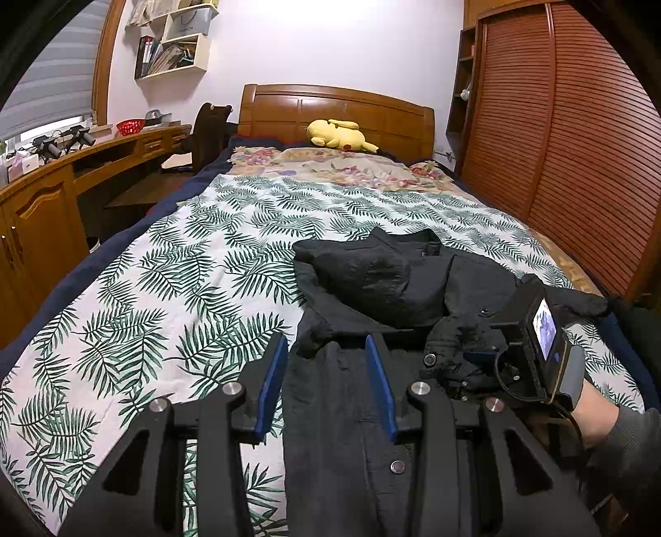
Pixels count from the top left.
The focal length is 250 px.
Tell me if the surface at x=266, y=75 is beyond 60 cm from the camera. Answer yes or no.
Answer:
yes
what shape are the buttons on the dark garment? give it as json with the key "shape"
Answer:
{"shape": "round"}
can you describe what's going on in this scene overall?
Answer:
it's a bedroom with a bed covered in a leaf-print sheet, and a dark garment is laid out on it. there's a wooden desk on the left, a louvered wardrobe on the right and a yellow stuffed toy near the headboard. black gripper jaws with blue pads are in front, and a hand on the right holds a device with a lit screen.
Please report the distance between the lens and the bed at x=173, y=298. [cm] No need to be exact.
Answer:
Close to 34 cm.
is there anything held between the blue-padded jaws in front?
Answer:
nothing, they're open
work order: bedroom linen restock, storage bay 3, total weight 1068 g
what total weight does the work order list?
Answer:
1068 g
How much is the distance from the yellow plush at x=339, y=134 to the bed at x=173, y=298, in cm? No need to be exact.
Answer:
I get 146 cm.
